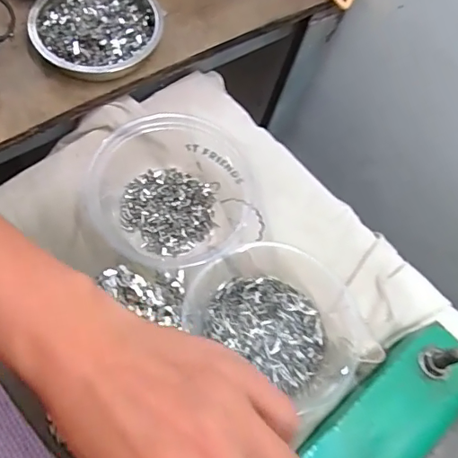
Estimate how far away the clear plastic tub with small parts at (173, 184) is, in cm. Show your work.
Edge pixels: (83, 192), (258, 192)
True span ≈ 15.1 cm
Span in pixels = 258 − 83 = 175 px
Focal length ≈ 500 px
Depth = focal length × true span / span in pixels = 500 × 15.1 / 175 = 43.1 cm
